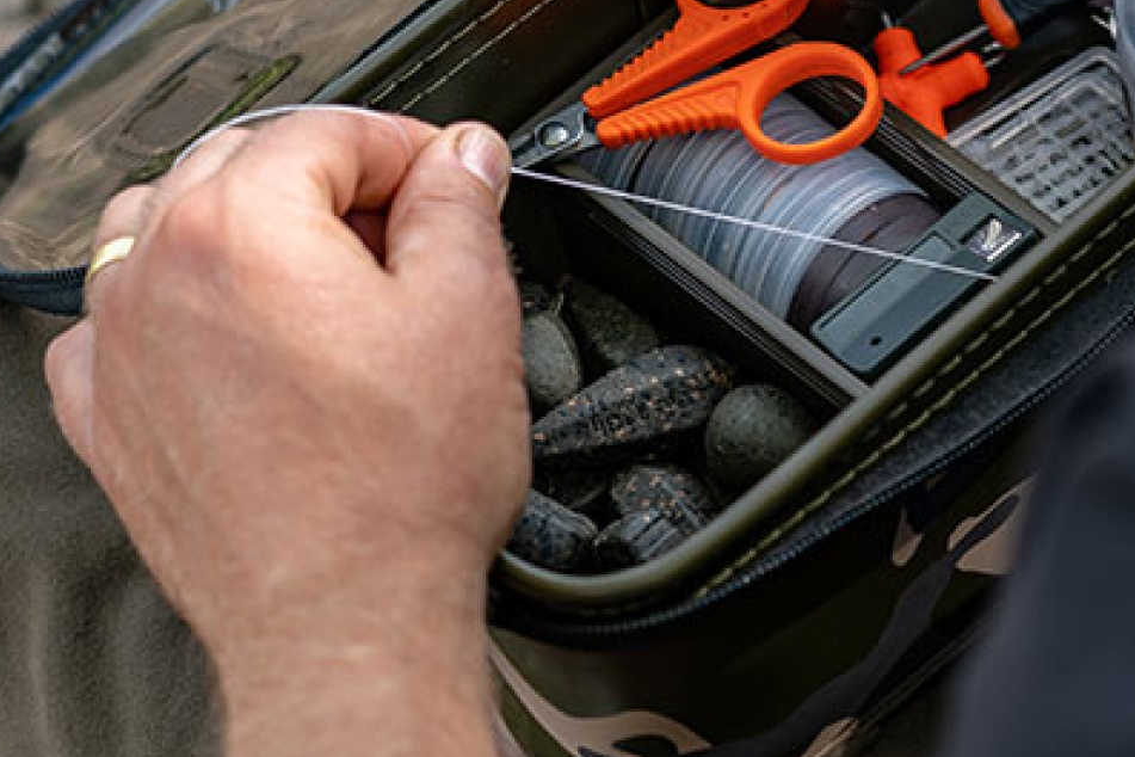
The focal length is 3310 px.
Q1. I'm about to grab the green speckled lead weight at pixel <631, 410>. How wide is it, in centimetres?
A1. About 2.2 centimetres

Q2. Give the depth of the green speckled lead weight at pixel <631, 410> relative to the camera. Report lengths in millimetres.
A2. About 768 millimetres

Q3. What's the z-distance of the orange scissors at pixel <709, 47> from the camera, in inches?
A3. About 32.9 inches

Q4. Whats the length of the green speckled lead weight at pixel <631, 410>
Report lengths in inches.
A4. About 2.0 inches

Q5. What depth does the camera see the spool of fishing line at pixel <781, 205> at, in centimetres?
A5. About 80.4 centimetres

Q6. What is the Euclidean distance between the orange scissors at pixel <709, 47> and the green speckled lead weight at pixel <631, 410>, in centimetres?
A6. About 11.1 centimetres

